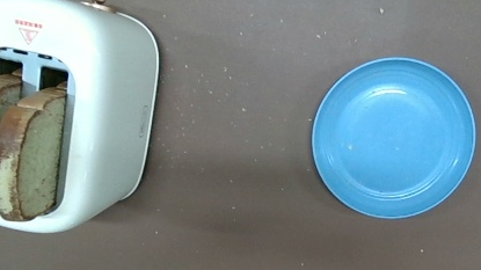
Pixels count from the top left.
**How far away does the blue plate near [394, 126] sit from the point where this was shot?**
22.1in

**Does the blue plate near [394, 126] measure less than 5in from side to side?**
no

